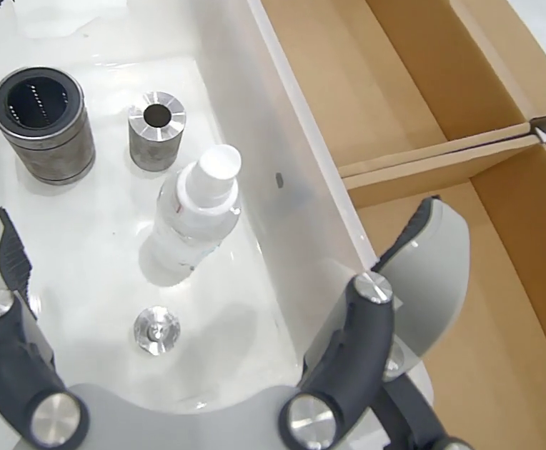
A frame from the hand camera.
The small metal disc located at x=155, y=328 is at a depth of 0.220 meters.
The distance from the small metal disc located at x=155, y=328 to the surface at x=259, y=233 is 0.099 meters.
Between the surface at x=273, y=16 and the surface at x=226, y=106, the one that lies farther from the camera is the surface at x=273, y=16.
The distance between the lens and the surface at x=63, y=34 is 0.211 meters.
The depth of the surface at x=259, y=233 exceeds that of the surface at x=132, y=371 by 0.050 meters.
As the crow flies, the surface at x=225, y=52 to the surface at x=273, y=16 is 0.122 meters.
The distance from the surface at x=331, y=227 to the surface at x=63, y=34 is 0.229 meters.
The distance between the camera and the surface at x=331, y=227 comes out to 0.188 meters.
